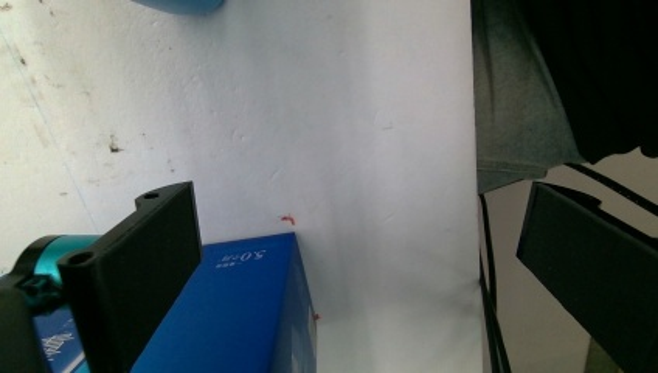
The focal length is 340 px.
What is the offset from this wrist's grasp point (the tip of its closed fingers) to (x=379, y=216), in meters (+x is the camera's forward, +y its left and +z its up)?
(0.149, -0.029, -0.016)

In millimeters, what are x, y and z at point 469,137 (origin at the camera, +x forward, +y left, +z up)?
(242, -101, 35)

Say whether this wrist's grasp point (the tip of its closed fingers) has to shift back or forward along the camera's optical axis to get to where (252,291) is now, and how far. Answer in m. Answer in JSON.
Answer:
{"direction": "forward", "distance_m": 0.088}

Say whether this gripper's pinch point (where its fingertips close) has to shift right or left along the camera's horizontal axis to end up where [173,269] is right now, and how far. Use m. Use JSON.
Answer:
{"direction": "left", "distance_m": 0.047}

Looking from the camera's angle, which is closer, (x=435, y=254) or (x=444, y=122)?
(x=444, y=122)

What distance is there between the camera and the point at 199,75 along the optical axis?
0.739ft

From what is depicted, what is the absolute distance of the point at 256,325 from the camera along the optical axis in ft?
0.572

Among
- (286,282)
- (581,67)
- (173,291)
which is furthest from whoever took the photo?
(581,67)

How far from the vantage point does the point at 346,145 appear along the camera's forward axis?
9.56 inches

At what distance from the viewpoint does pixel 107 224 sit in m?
0.263

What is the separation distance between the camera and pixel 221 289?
20.7 cm

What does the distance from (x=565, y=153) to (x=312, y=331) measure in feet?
1.030

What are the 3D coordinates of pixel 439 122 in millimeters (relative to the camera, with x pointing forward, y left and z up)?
(238, -78, 46)

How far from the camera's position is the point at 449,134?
241mm

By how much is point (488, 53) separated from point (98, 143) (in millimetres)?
351

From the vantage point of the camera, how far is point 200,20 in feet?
0.702

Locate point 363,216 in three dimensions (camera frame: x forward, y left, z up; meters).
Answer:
(0.262, -0.027, -0.023)

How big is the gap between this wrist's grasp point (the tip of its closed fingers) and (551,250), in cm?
5.6

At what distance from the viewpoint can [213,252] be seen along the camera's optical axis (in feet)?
0.831

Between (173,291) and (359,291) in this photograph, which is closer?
(173,291)

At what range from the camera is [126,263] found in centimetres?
6.4

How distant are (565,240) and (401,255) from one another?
197 millimetres

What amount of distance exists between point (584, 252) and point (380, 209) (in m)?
0.184

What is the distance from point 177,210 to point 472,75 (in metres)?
0.212

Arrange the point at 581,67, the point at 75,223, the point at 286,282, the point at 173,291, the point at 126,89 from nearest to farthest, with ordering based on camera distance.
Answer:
the point at 173,291
the point at 286,282
the point at 126,89
the point at 75,223
the point at 581,67

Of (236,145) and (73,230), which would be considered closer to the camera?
(236,145)

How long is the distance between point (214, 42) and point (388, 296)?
236mm
